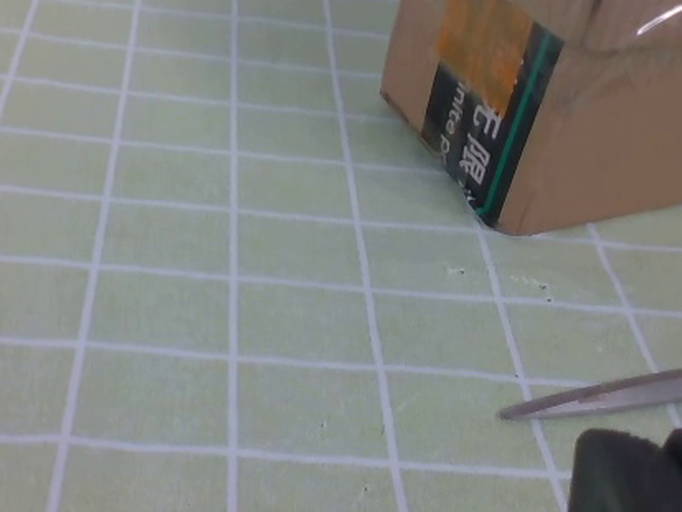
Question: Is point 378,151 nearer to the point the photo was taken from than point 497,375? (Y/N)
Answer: N.

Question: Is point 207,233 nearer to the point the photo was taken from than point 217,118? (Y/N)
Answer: Y.

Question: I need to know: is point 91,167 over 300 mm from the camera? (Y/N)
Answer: Y.

